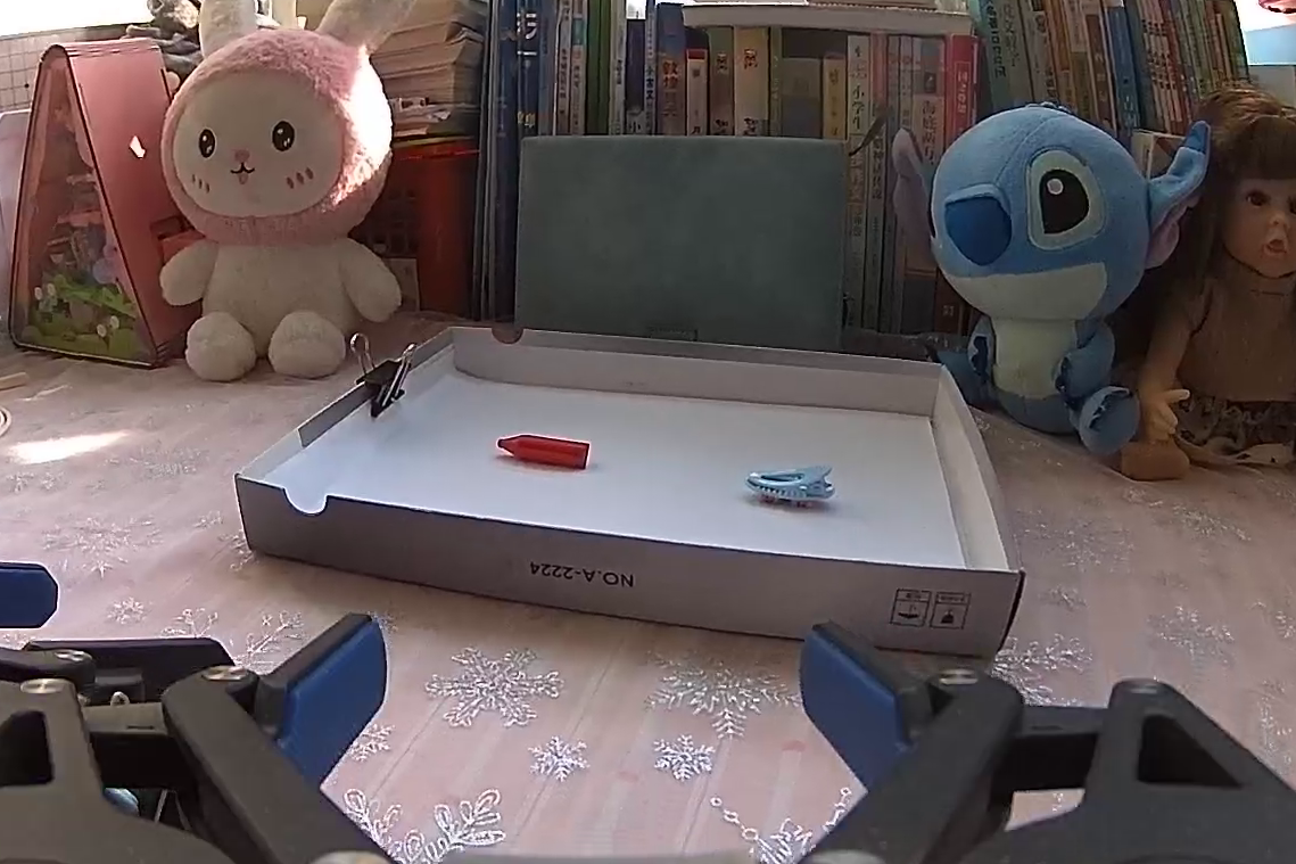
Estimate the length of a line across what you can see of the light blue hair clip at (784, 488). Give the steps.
Actual size: about 3.7 cm
Edge pixels: (751, 492), (833, 483)
Apparent size = sqrt((833 - 751)^2 + (492 - 483)^2) = 82 px
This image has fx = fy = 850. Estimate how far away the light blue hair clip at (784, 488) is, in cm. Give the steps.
Depth = focal length * actual size / apparent size = 850 * 3.7 / 82 = 38.4 cm
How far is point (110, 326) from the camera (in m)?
0.566
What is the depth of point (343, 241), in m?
0.562
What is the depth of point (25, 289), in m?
0.579
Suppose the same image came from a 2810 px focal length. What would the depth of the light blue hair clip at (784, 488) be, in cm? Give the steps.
Depth = focal length * actual size / apparent size = 2810 * 3.7 / 82 = 126.8 cm
